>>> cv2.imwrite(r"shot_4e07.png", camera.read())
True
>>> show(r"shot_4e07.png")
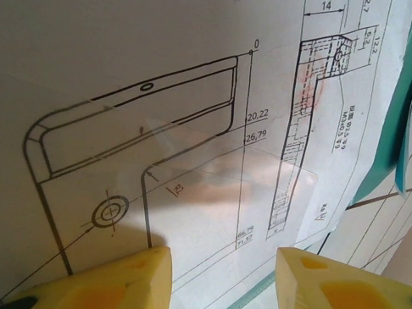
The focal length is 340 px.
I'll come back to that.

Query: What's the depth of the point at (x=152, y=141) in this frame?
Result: approx. 7.2 centimeters
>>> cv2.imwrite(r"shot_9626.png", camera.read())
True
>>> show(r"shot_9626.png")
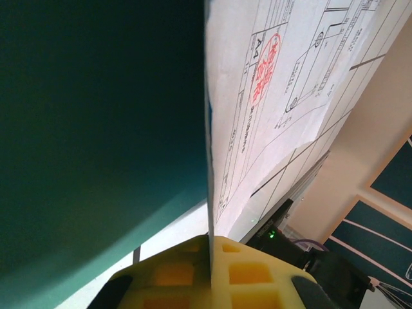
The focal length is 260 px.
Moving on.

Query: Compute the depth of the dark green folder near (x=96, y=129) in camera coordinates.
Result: approx. 6.3 centimeters
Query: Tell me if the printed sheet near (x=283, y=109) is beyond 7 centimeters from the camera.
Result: yep
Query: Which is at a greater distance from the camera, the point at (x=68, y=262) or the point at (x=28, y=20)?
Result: the point at (x=68, y=262)
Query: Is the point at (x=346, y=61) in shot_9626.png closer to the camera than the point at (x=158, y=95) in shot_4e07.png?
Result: nope
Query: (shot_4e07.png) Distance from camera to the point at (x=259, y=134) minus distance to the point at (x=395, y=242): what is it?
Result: approx. -36.4 centimeters
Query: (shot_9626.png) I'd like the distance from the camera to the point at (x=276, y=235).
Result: approx. 39.3 centimeters
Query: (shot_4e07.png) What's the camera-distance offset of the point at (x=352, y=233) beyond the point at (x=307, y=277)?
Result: approx. 17.6 centimeters
